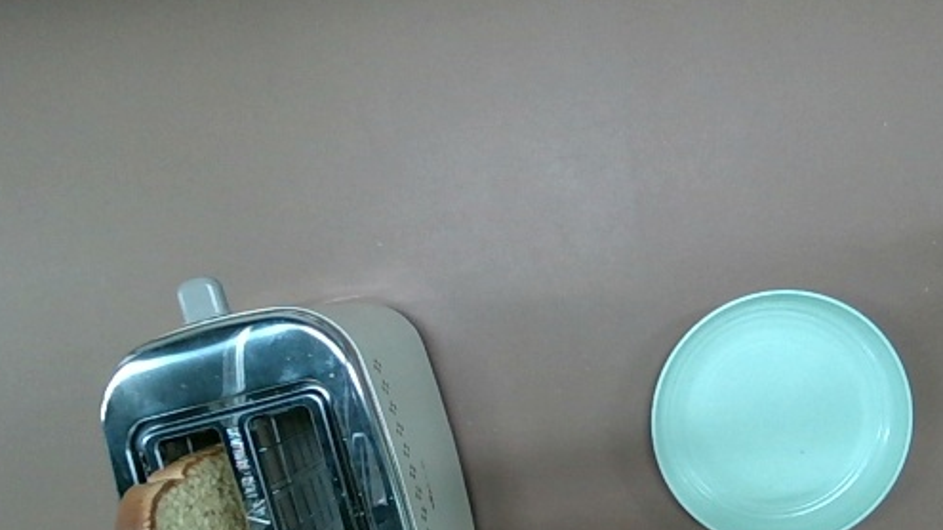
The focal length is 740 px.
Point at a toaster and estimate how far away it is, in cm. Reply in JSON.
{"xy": [322, 405], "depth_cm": 39.9}
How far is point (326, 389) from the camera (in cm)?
39.7
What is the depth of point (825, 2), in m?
0.56
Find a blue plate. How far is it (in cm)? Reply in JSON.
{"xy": [783, 397], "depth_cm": 57.3}
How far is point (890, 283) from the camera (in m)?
0.57
